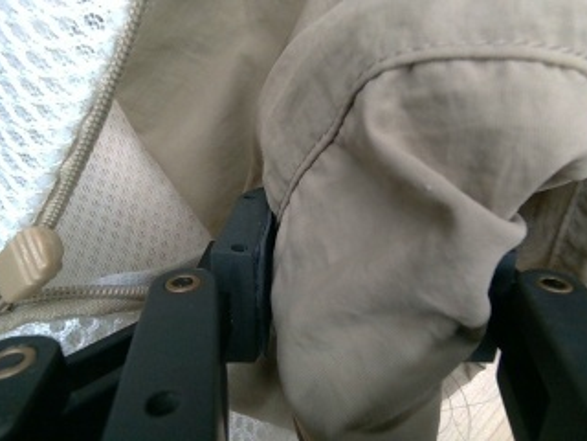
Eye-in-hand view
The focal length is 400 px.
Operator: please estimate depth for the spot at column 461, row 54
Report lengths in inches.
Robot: Looks like 2.4 in.
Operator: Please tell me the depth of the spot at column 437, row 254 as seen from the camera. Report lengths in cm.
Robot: The camera is 6.0 cm from the spot at column 437, row 254.
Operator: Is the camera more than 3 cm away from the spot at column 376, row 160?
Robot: Yes
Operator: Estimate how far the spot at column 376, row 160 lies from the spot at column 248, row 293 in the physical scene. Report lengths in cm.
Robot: About 3.5 cm.
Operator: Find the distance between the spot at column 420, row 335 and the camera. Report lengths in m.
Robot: It's 0.063 m away.
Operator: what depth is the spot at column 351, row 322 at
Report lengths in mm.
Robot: Estimated at 66 mm.
